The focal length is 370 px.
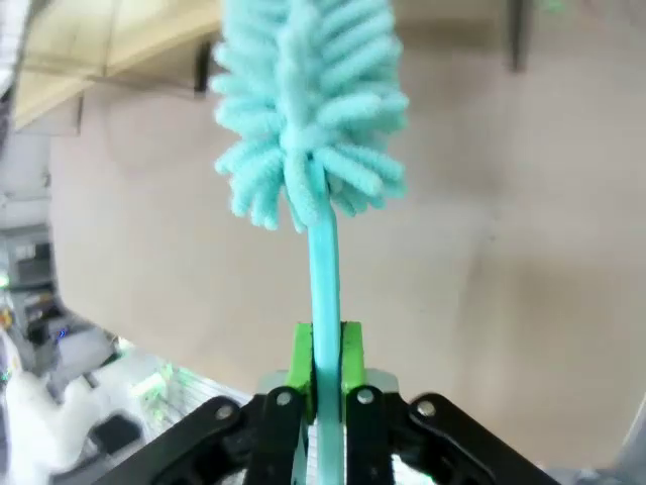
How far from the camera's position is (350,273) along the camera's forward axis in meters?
0.402

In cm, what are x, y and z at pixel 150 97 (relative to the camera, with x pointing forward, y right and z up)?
(51.5, -28.1, 24.6)

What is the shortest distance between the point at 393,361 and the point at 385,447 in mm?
331

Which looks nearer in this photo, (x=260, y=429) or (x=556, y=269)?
(x=260, y=429)

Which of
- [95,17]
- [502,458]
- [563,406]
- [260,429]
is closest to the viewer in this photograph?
[502,458]

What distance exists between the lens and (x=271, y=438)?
85 millimetres

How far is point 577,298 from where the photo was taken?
293mm

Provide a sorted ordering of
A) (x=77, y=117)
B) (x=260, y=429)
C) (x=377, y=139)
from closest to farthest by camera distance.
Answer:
(x=260, y=429), (x=377, y=139), (x=77, y=117)

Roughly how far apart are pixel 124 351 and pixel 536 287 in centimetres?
94.8

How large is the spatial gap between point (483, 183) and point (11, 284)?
2237 millimetres

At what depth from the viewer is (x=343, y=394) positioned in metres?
0.109

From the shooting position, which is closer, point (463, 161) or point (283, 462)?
point (283, 462)

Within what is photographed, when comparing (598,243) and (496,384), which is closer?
(598,243)

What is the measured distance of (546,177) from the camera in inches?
11.52

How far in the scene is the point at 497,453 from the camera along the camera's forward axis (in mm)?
69

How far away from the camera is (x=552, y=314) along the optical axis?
307 mm

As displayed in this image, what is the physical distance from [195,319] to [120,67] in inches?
14.80

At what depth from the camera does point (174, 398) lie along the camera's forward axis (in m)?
0.806

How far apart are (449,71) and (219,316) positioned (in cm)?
43.3

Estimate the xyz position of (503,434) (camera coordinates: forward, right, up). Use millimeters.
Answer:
(345, 207, -214)

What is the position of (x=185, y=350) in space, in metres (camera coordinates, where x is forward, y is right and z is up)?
(0.559, -0.228, -0.168)

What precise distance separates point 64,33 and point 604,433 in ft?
2.948

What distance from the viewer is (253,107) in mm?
115
